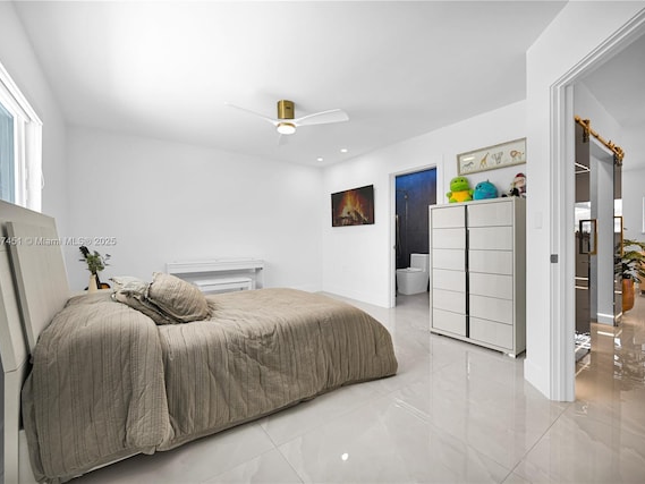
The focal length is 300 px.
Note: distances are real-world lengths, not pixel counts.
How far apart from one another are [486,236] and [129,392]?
9.93 ft

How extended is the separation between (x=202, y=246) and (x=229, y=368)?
11.1 ft

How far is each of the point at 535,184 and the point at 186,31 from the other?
2.69 meters

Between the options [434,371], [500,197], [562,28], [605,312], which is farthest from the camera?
[605,312]

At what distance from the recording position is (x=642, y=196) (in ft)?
20.6

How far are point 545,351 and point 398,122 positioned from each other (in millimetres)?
2877

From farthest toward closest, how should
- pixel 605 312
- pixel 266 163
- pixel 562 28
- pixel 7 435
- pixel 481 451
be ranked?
pixel 266 163, pixel 605 312, pixel 562 28, pixel 481 451, pixel 7 435

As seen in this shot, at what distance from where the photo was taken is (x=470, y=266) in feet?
9.99

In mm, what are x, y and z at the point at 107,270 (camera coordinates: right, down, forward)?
(-2880, 380, 4092)

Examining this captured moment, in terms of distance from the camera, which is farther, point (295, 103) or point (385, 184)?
point (385, 184)

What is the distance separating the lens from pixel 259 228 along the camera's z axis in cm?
530

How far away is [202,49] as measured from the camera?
2273 mm

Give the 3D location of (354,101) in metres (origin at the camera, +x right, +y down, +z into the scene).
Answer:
(0.34, -1.48, 3.11)

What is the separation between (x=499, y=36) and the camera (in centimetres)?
209

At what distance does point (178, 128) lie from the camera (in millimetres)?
3942

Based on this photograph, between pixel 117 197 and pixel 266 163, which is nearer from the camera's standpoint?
pixel 117 197

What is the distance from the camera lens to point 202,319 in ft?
6.56

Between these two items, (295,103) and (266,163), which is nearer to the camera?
(295,103)

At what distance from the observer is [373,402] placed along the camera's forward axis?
1.96m

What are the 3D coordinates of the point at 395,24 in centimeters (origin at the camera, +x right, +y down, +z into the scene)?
(49, -147, 199)

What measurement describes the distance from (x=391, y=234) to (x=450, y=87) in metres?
2.29

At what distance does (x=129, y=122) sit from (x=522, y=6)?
4.14 metres

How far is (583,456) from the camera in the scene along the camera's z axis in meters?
1.42
